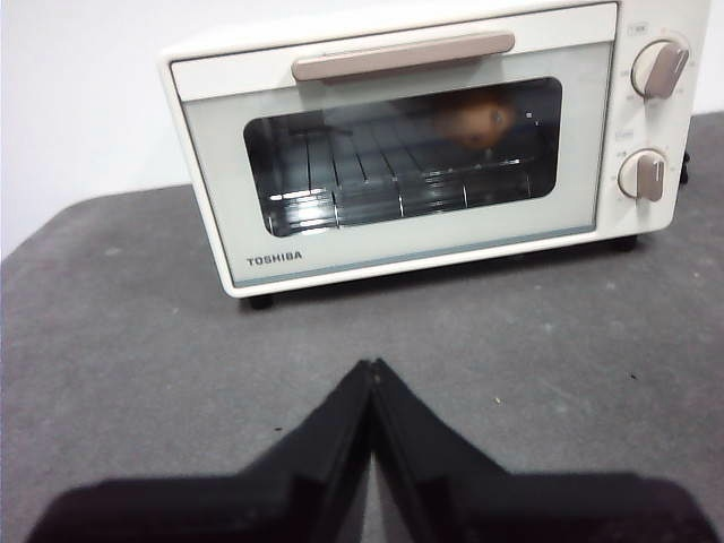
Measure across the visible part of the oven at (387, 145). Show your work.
Physical span ≈ 35.6 cm
Opposite edges: (191, 177), (692, 97)
Apparent span = √((692 - 191)² + (177 - 97)²) = 507 px
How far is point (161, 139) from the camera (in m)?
0.739
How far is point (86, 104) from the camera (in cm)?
70.3
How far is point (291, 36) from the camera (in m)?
0.316
